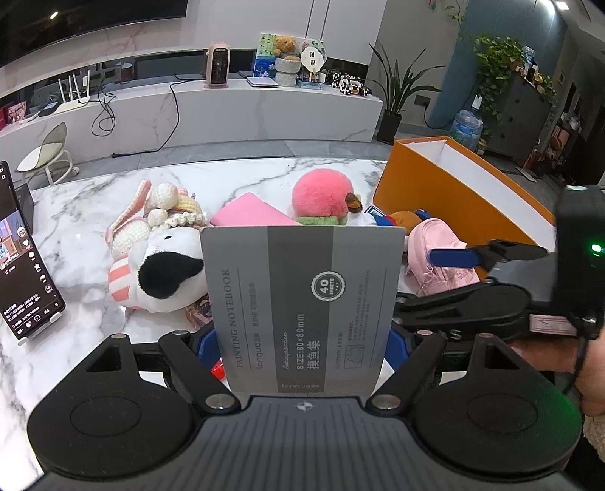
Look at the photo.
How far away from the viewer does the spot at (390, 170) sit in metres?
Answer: 0.40m
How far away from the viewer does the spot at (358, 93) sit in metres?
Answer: 1.52m
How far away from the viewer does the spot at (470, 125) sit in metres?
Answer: 1.84m
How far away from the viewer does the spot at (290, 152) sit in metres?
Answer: 1.43m
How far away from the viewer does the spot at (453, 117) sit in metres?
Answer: 2.15m
